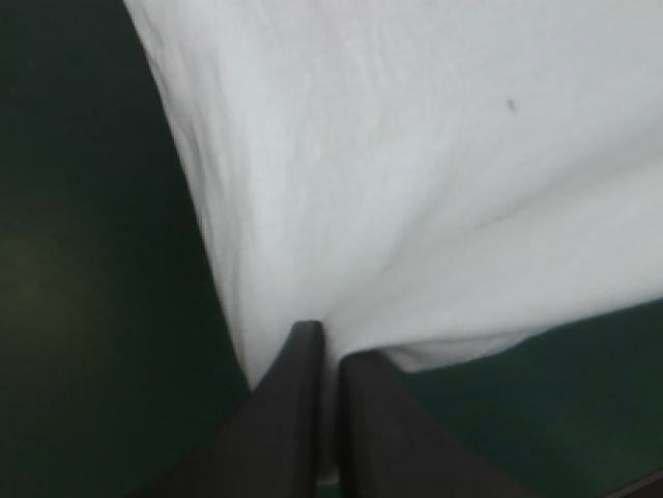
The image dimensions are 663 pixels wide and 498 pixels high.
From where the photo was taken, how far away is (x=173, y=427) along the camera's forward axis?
23.6 cm

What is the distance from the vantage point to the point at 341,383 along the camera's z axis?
0.306 feet

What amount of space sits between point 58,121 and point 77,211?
3.7 cm

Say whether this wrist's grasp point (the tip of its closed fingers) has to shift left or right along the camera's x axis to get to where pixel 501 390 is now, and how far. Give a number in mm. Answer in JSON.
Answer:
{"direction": "right", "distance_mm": 87}

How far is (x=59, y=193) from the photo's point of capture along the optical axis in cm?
21.5

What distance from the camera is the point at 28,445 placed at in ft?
0.741

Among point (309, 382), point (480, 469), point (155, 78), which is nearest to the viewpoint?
point (480, 469)

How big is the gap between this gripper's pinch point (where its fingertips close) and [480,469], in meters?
0.058

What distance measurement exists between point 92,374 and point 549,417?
0.224 m

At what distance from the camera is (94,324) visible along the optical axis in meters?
0.224

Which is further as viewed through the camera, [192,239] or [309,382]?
[192,239]

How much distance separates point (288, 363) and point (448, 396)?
18.4 centimetres

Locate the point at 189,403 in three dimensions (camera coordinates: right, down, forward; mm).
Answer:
(-63, 82, 236)

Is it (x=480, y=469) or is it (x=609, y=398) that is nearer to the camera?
(x=480, y=469)

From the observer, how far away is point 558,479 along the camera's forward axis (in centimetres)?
27.2

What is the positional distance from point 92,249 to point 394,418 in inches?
7.11

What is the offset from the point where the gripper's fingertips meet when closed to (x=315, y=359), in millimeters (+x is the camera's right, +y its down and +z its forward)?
(-4, -6, -23)

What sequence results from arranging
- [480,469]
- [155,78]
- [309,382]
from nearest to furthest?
[480,469] < [309,382] < [155,78]

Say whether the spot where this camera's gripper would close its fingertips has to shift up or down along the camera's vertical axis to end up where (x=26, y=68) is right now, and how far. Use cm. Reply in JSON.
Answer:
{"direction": "up", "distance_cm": 9.3}

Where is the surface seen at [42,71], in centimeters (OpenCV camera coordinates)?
(-11.3, -6.1, 20.6)

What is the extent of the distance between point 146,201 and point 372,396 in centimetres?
16.5

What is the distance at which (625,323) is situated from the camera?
0.265 meters

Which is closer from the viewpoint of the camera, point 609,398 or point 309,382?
point 309,382

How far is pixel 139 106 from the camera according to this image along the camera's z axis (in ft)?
0.700

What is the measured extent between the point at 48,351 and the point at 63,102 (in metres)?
0.106

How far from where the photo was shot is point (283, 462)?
65 mm

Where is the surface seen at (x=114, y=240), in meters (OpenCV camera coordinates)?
(-0.091, 0.007, 0.220)
